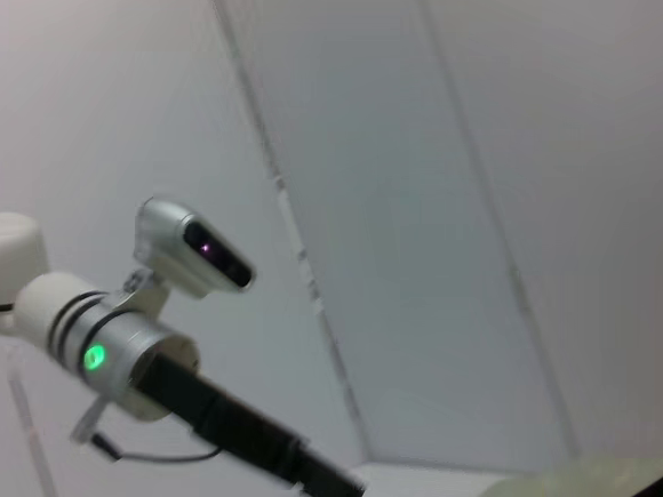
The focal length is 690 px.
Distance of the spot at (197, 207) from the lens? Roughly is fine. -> Around 99 centimetres
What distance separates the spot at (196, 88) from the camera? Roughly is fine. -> Around 103 centimetres
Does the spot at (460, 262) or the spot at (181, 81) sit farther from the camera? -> The spot at (181, 81)
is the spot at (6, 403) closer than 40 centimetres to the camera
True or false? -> False
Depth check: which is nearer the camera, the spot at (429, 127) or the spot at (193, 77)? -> The spot at (429, 127)
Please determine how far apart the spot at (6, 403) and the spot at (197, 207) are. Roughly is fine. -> Around 35 centimetres
